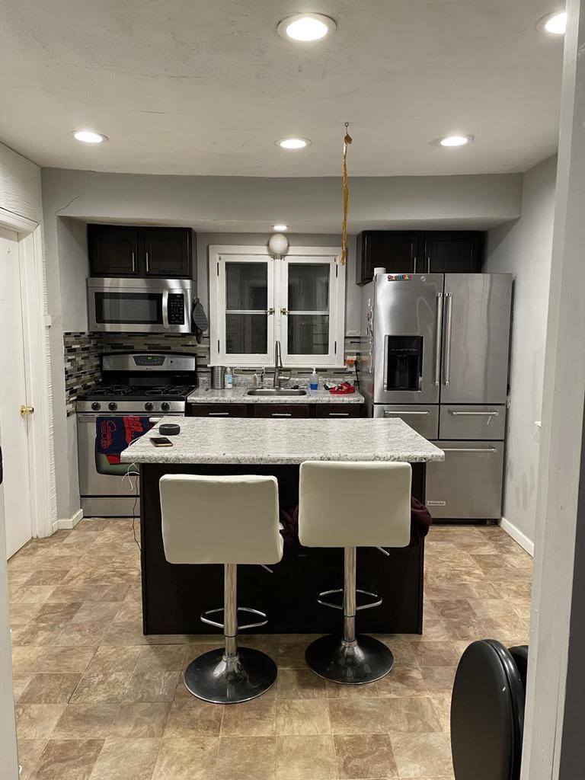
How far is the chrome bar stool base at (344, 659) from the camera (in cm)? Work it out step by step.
Endpoints: (305, 659), (393, 659)
Physical size ≈ 38.5 cm
Apparent size = 393 - 305 = 88 px
Focal length ≈ 590 px
Distance = focal length * physical size / apparent size = 590 * 38.5 / 88 = 258.1 cm
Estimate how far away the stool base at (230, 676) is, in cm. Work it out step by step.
Endpoints: (183, 676), (277, 675)
Physical size ≈ 38.5 cm
Apparent size = sqrt((277 - 183)^2 + (676 - 675)^2) = 94 px
Distance = focal length * physical size / apparent size = 590 * 38.5 / 94 = 241.6 cm
